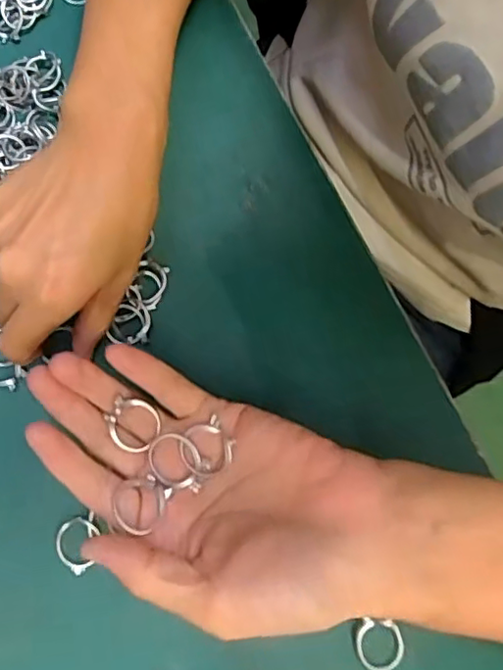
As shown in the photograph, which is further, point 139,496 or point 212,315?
point 212,315

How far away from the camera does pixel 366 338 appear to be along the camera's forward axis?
12.74 inches

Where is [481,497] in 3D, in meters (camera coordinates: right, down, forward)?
(0.081, 0.055, 0.259)

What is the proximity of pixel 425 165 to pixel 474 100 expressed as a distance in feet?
0.20

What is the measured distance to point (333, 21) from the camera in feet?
1.22

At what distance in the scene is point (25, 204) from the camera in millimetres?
227

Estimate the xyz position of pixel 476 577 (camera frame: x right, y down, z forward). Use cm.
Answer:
(7.2, 7.8, 24.2)

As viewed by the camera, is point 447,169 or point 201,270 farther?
point 201,270

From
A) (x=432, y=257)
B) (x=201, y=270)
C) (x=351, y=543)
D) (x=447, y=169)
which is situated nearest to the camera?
(x=351, y=543)

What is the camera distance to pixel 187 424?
0.817 ft

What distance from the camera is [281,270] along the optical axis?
0.32m

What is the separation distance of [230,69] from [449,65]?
0.13m

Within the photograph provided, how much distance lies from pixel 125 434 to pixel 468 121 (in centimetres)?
18.5

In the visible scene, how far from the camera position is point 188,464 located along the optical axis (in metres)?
0.25

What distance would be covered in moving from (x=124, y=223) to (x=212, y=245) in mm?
78

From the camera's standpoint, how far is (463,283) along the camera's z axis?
38.5 cm

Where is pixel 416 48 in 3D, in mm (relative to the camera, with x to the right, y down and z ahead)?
(64, -116, 233)

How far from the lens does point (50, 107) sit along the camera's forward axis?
292 millimetres

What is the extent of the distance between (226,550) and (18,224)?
14.7 cm

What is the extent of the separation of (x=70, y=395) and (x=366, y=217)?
242 millimetres

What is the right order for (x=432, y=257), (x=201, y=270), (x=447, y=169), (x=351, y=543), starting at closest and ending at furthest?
(x=351, y=543) < (x=447, y=169) < (x=201, y=270) < (x=432, y=257)

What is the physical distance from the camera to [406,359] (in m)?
0.33

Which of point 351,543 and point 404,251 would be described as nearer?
point 351,543
